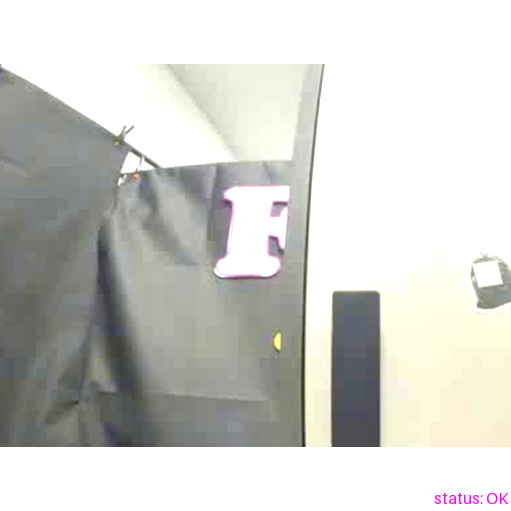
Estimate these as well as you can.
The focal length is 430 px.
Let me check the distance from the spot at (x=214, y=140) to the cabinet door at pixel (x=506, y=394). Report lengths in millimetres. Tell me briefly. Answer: roughly 2788 mm
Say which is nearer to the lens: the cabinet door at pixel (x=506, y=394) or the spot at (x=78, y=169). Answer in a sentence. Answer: Pretty sure it's the cabinet door at pixel (x=506, y=394).
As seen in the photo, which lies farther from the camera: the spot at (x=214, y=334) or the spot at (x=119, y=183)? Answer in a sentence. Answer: I'd go with the spot at (x=119, y=183).
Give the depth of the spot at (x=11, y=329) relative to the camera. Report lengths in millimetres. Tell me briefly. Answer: 829 mm, roughly.
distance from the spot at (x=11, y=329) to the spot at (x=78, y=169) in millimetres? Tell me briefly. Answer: About 544 mm.
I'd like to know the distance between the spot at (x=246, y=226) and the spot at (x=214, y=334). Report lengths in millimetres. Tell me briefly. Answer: About 363 mm.
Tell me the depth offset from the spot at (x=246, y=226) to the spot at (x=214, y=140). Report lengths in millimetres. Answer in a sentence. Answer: It's 1615 mm farther away.
